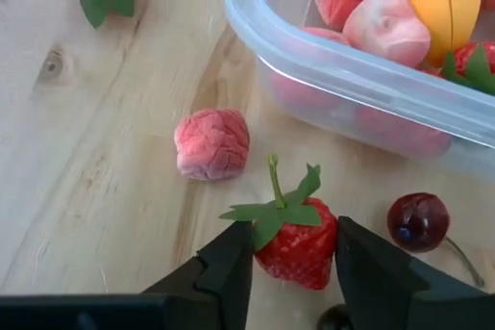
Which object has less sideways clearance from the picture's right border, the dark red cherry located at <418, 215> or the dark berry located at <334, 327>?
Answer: the dark red cherry
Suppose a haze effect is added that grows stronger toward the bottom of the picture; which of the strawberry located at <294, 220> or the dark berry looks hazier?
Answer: the dark berry
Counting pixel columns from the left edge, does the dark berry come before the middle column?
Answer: no
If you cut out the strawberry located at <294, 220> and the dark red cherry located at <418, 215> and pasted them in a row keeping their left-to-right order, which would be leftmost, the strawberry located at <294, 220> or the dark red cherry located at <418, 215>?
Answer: the strawberry
